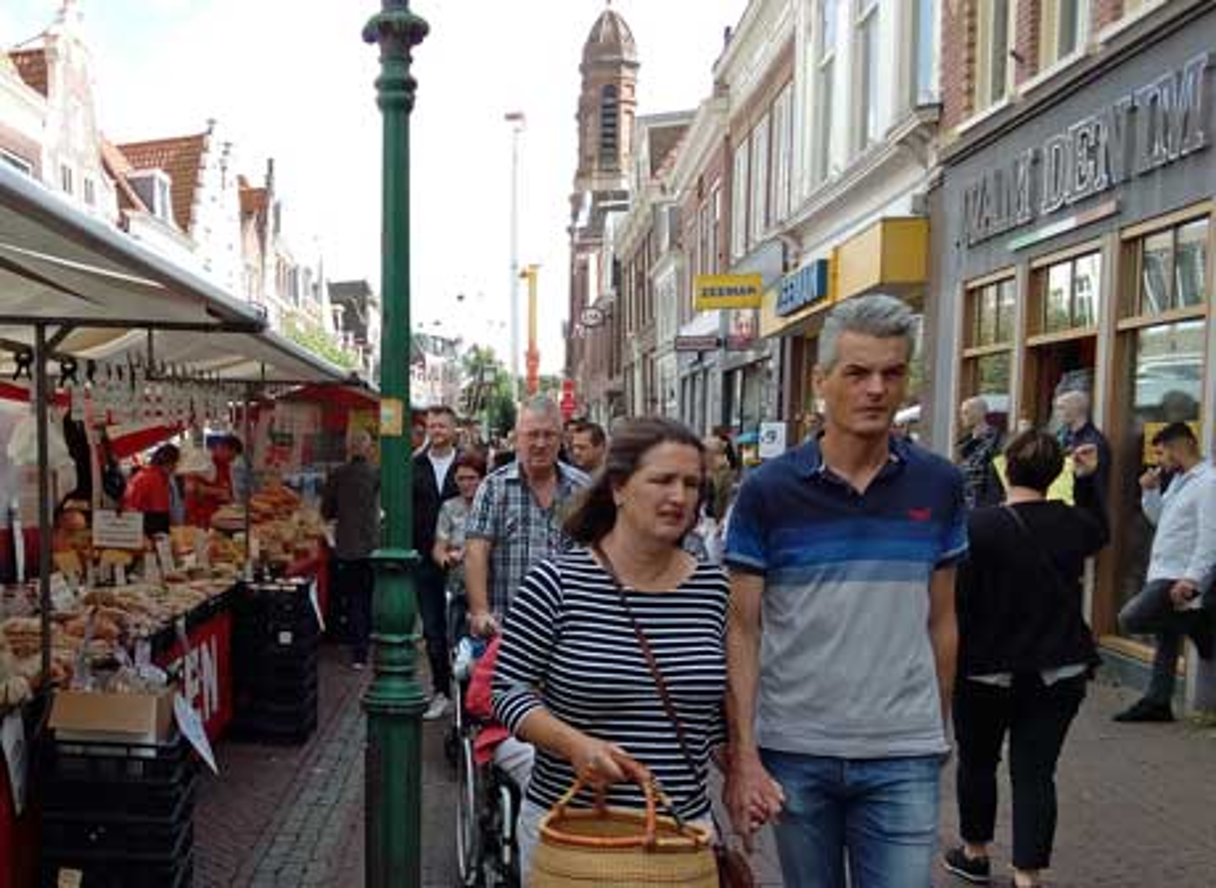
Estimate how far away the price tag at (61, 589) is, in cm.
553.5
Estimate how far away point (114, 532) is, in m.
5.910
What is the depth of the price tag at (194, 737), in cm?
407.0
